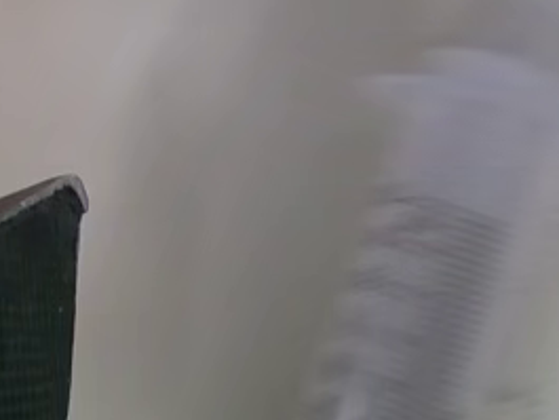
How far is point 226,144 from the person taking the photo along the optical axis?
0.583 ft

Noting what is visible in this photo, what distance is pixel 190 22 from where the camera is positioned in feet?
0.612

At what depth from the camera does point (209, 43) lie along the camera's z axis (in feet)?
0.607

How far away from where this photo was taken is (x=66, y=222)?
10.2 cm

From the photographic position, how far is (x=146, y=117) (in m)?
0.182
